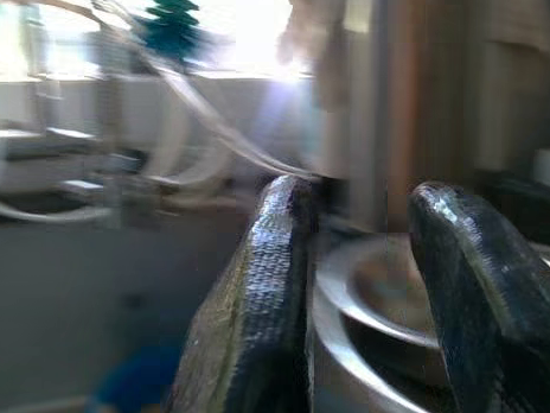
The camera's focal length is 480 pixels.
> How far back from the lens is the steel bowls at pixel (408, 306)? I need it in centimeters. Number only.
25.0
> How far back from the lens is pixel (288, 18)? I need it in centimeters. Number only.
49.6
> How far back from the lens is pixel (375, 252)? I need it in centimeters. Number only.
26.4
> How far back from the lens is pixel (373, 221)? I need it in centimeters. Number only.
37.6
